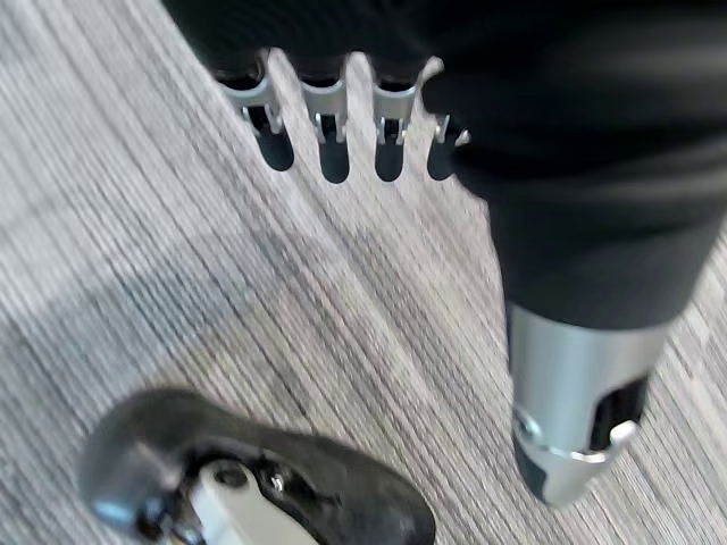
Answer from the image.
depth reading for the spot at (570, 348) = 6.7 cm
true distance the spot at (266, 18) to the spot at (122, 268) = 17.3 cm
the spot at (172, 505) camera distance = 13.7 cm
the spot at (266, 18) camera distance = 6.5 cm
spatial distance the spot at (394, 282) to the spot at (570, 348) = 20.1 cm
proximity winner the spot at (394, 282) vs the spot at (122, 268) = the spot at (122, 268)
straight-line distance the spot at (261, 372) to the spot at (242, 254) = 7.3 cm
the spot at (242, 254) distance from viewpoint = 21.9 cm
